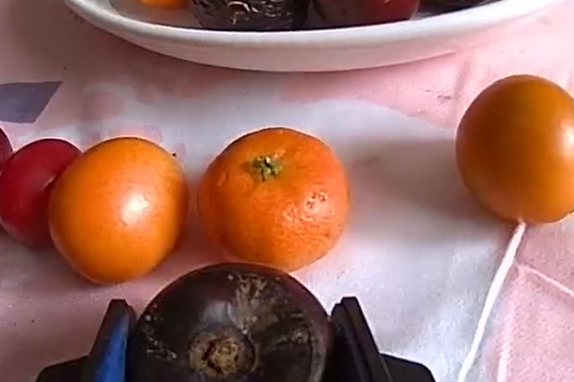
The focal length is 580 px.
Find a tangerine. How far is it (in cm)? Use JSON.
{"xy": [273, 197], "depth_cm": 13.4}
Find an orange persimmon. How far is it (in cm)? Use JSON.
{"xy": [525, 146], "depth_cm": 12.4}
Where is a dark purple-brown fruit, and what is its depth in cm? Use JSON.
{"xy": [230, 358], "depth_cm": 10.4}
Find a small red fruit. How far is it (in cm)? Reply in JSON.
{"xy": [32, 188], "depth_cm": 15.9}
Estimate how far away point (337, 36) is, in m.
0.150
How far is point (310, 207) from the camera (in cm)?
13.4
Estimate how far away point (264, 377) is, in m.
0.102
